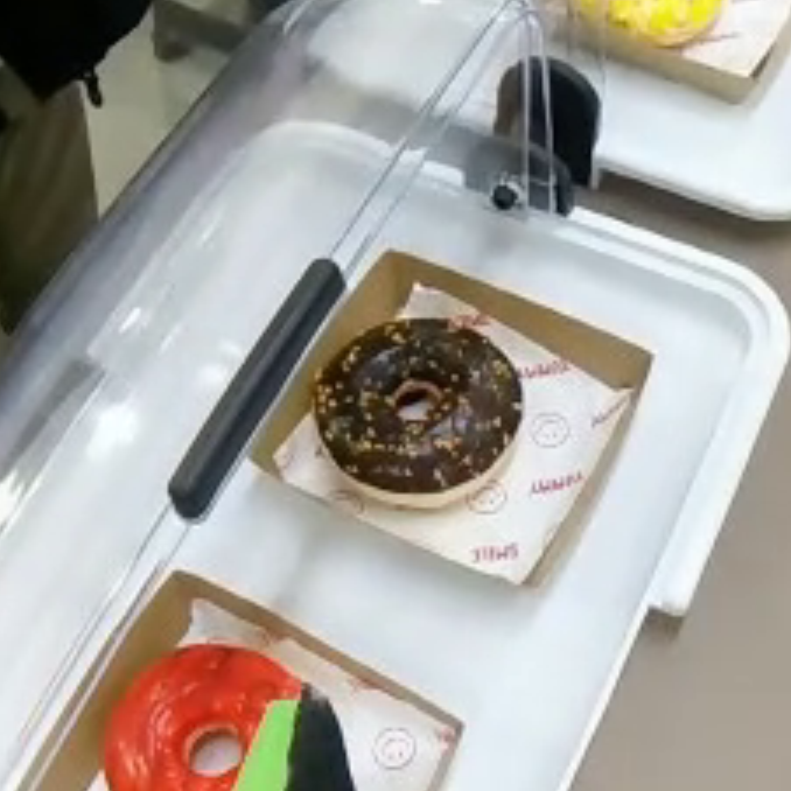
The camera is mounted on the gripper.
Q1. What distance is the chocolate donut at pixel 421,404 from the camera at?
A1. Roughly 56.8 centimetres from the viewpoint.

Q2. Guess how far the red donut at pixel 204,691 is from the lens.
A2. That's 48.3 centimetres.

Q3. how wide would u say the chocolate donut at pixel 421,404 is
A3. It measures about 9.1 centimetres.

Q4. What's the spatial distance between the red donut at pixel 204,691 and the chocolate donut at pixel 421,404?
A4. Just about 16.2 centimetres.

